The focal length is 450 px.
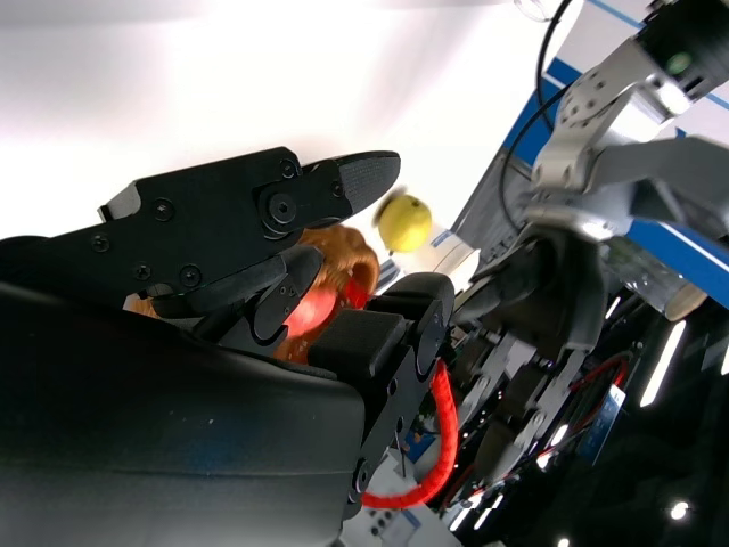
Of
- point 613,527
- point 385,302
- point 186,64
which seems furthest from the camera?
point 613,527

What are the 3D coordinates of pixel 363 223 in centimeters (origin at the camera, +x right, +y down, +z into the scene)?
(-0.4, -5.9, 50.2)

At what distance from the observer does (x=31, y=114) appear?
0.169 m

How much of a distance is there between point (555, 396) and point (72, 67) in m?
0.336

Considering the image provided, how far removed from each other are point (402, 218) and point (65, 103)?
35.6cm

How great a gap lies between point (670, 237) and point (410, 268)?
0.953 metres

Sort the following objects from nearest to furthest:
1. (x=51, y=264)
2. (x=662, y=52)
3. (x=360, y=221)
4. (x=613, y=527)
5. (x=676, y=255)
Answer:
(x=51, y=264), (x=662, y=52), (x=360, y=221), (x=676, y=255), (x=613, y=527)

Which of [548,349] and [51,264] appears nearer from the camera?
[51,264]

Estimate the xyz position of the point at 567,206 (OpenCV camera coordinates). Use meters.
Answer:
(0.140, -0.049, 0.313)

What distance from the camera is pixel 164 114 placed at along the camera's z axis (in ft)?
0.696

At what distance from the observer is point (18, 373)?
0.048 metres

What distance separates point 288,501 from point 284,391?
2.0 cm

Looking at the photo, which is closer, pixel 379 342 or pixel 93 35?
pixel 379 342

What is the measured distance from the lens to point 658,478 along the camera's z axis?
3.741m

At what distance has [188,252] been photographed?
0.237 feet

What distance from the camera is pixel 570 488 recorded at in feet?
14.524

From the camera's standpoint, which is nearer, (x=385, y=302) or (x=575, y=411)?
(x=385, y=302)

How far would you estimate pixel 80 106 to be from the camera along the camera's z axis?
0.593 feet

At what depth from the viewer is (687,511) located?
336.1 cm

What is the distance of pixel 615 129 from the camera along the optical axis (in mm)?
301

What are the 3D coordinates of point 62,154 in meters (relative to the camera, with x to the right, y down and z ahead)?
(-0.130, -0.052, 0.188)

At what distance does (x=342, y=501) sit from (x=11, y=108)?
181 millimetres

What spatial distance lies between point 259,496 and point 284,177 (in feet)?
0.180
